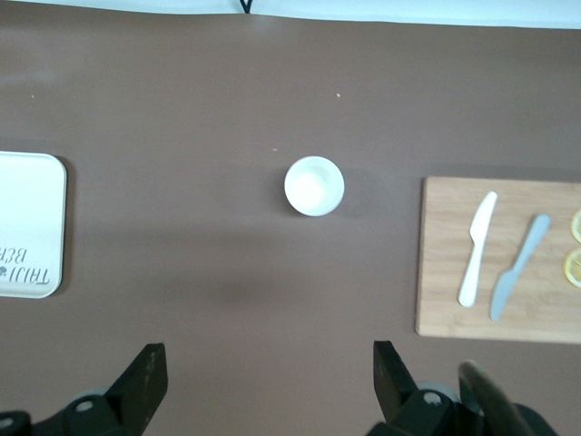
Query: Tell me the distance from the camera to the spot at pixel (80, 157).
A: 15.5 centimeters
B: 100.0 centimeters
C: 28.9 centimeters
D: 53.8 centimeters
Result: D
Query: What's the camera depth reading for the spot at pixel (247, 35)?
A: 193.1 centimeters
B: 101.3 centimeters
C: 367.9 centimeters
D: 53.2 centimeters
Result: D
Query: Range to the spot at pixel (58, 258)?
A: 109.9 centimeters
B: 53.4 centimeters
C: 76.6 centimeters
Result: B
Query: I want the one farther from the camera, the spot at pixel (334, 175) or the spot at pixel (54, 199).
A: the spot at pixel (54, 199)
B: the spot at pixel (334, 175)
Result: A
